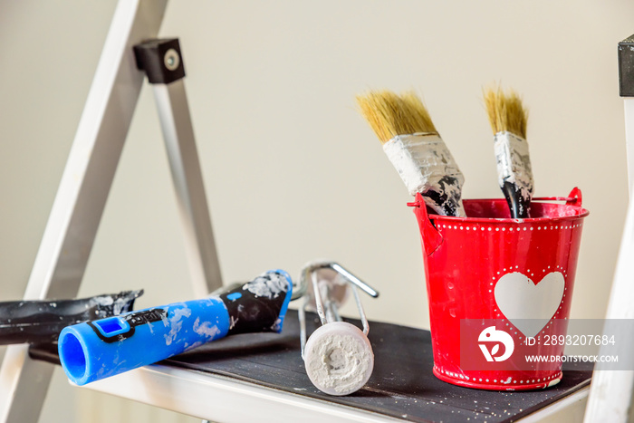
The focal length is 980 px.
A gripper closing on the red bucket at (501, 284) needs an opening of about 117 mm.
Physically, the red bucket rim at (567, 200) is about 119 mm in length.
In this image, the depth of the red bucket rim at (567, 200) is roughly 660 mm.
